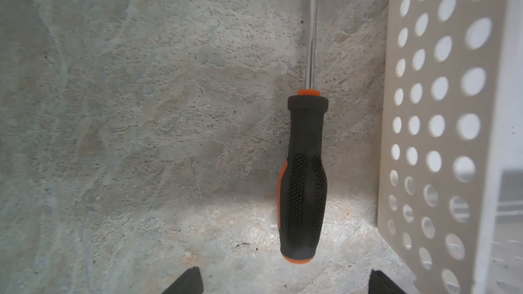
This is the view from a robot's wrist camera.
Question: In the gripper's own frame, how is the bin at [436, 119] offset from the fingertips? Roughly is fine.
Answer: 0.07 meters right, 0.06 meters up, 0.03 meters forward

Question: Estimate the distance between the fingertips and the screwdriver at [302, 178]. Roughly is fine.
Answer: 0.05 meters

